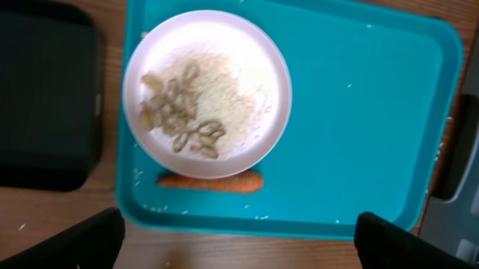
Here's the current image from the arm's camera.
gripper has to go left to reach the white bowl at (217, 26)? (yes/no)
yes
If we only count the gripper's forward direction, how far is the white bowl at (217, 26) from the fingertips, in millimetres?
Something like 227 mm.
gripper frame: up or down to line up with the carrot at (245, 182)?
To aim directly at the carrot at (245, 182), the end effector must shift, in its own frame, down.
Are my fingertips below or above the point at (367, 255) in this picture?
In the picture, the fingertips are above the point at (367, 255).
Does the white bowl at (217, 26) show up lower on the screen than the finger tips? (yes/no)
No.
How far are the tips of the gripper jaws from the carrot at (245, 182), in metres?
Distance is 0.198 m.
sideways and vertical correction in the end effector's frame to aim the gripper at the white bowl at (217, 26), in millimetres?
It's 25 mm left and 62 mm up in the gripper's frame.
